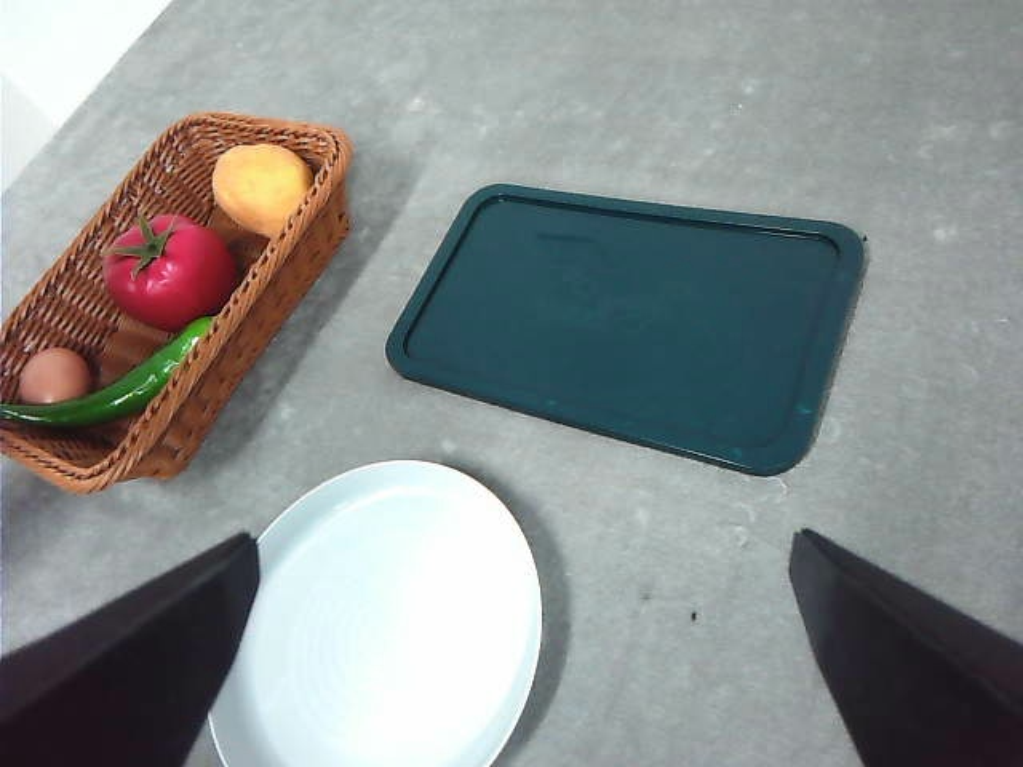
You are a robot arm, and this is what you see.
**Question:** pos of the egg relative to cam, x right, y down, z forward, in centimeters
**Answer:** [-32.1, -0.4, 49.5]

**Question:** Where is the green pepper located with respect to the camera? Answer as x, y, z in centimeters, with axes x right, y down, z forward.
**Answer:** [-26.4, 1.2, 47.9]

